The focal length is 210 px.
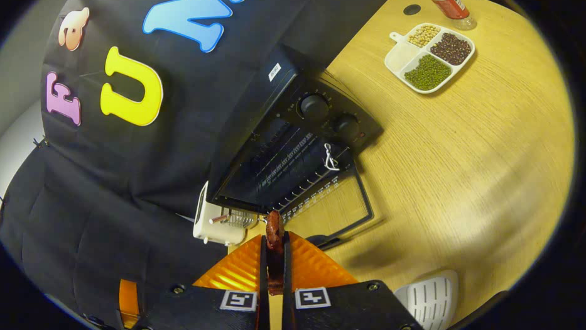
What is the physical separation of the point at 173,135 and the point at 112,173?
1.610 ft

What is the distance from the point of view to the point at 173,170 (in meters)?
0.79

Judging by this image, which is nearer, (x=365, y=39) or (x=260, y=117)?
(x=260, y=117)

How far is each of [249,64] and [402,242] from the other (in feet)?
2.03

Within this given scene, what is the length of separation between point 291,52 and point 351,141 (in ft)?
0.68

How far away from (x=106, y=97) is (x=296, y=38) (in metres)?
0.73

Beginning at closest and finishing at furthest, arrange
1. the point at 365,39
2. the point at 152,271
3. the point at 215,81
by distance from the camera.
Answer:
the point at 365,39
the point at 215,81
the point at 152,271

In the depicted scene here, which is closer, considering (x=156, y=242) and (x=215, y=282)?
(x=215, y=282)

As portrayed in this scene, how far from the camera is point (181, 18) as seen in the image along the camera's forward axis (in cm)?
37.1

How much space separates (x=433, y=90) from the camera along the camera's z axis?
0.741ft

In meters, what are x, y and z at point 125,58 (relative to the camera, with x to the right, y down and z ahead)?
(-0.538, -0.388, 0.398)

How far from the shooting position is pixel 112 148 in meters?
0.65

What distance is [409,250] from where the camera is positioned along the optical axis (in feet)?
0.68

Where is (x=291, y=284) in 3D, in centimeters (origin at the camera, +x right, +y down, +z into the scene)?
(0.1, 6.2, 7.8)

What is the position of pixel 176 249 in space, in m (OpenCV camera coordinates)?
(-0.739, 0.655, 1.067)

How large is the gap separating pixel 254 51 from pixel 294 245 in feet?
1.93

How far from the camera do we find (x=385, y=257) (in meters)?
0.23

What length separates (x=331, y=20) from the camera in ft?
1.37

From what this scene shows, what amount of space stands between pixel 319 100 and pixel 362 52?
1.051 feet

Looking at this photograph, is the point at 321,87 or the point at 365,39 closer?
the point at 321,87

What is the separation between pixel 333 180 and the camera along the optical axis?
33.8cm

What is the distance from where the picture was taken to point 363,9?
0.38 m

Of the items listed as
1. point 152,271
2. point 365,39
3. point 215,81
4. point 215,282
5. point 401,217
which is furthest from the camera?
point 152,271
